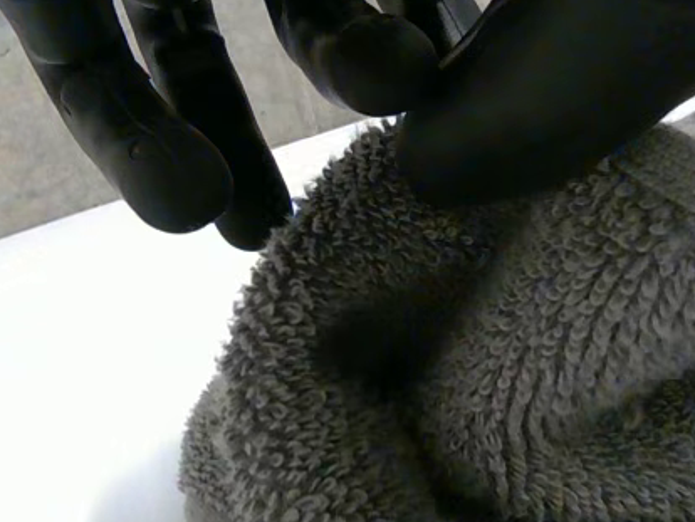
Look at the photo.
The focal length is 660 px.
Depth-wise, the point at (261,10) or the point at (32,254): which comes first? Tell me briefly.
Closer: the point at (32,254)
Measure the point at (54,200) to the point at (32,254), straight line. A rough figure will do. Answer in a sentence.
My estimate is 95mm.
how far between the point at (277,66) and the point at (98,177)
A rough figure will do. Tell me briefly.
Around 203mm.
